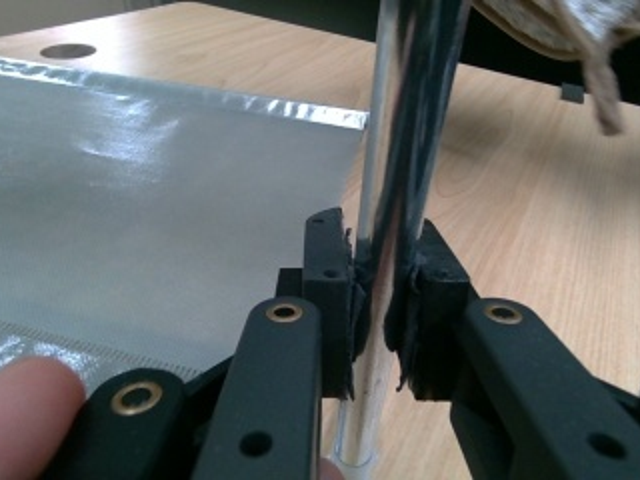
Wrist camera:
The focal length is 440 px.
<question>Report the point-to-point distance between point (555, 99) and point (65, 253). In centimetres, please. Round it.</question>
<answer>~42 cm</answer>
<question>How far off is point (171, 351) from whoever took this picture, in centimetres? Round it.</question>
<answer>It's 17 cm away.</answer>
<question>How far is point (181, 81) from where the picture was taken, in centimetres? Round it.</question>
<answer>Close to 38 cm.</answer>
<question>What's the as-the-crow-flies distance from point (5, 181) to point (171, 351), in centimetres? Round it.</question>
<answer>Just about 16 cm.</answer>
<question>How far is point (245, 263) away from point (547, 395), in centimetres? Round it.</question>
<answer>16 cm or so.</answer>
